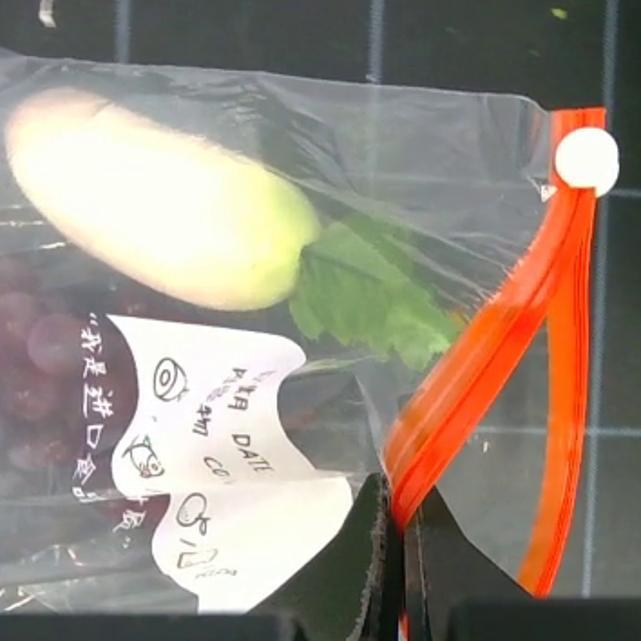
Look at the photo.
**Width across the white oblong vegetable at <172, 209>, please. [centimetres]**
6.1 centimetres

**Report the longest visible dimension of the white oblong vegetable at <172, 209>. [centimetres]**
12.6 centimetres

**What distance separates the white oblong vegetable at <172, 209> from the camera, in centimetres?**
28.0 centimetres

